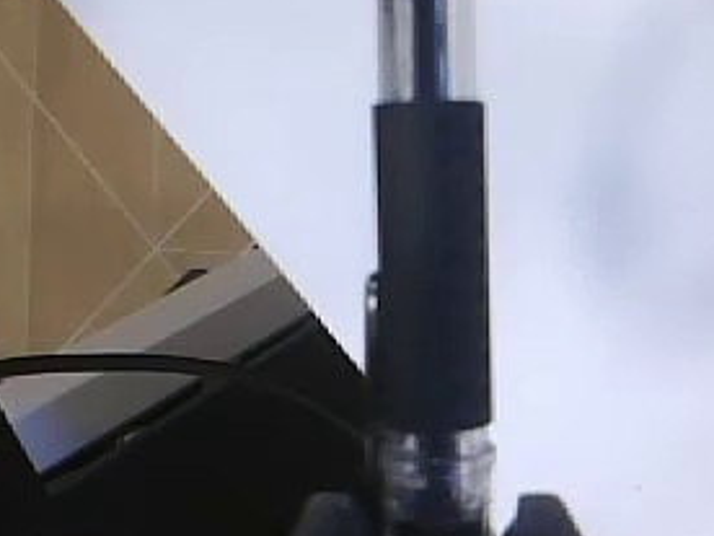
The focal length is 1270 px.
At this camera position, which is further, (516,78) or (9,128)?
(9,128)

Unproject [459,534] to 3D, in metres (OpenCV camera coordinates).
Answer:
(0.008, 0.022, 0.105)

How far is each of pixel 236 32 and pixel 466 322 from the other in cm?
28.0

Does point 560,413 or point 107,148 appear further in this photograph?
point 107,148

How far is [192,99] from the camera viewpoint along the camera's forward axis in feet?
1.225

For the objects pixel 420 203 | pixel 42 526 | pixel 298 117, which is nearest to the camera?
pixel 420 203

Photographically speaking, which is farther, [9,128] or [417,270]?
[9,128]

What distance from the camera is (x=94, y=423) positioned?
2.479ft

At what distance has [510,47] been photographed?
330mm

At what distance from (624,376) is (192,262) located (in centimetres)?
109.4

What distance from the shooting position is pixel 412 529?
10.5 cm

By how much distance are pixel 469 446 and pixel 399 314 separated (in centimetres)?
1.3

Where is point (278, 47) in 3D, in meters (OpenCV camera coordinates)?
(-0.022, -0.062, 0.360)

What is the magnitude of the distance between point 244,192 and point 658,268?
0.122m

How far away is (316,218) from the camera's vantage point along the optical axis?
14.03 inches

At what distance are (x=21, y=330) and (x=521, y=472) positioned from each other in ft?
4.071

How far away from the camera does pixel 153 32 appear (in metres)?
0.378

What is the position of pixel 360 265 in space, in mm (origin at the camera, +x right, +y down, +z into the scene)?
(1, -1, 351)

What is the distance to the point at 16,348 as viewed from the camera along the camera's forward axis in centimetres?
150.1

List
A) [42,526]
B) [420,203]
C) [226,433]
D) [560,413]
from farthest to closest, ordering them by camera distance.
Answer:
[226,433] → [42,526] → [560,413] → [420,203]

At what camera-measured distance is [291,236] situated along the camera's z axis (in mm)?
360

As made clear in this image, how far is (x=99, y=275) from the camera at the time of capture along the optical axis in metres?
1.442
